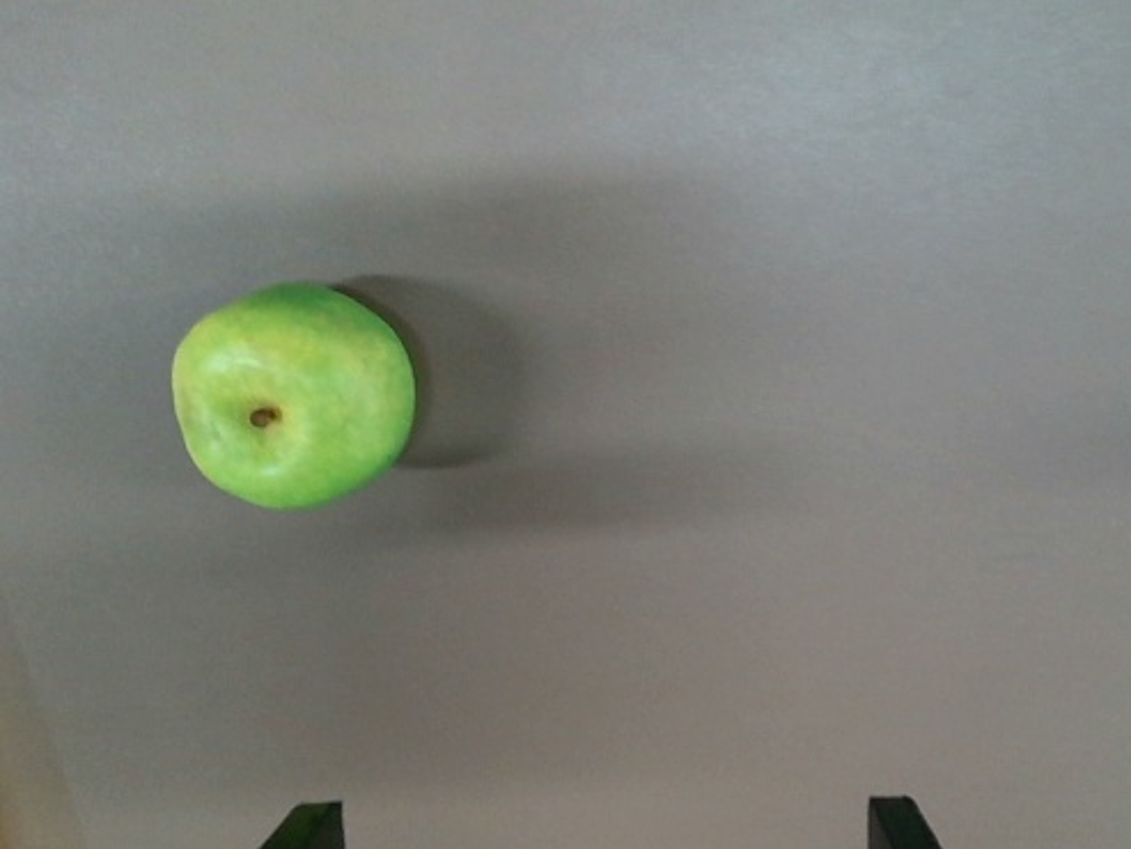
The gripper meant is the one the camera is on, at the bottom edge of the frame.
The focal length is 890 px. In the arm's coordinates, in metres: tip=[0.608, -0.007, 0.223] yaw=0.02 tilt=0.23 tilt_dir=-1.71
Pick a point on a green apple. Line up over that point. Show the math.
Green apple: at (290, 379)
Where the gripper would land: (652, 455)
Gap right in the picture ≈ -0.118 m
Gap up in the picture ≈ 0.048 m
Picture right, in the arm's axes = (cos(yaw), sin(yaw)) = (cos(0.02), sin(0.02)) = (1.000, 0.020)
Picture up, in the arm's axes = (-sin(yaw), cos(yaw)) = (-0.020, 1.000)
Move = gap right × picture right + gap up × picture up = -0.118 × (1.000, 0.020) + 0.048 × (-0.020, 1.000) = (-0.119, 0.046) m
New position = tip + move = (0.608, -0.007) + (-0.119, 0.046) = (0.489, 0.039) m
Distance to move = √((-0.119)² + 0.046²) = 0.128 m
Lined up already (within 0.02 m)? 0.128 ≥ 0.02, so no
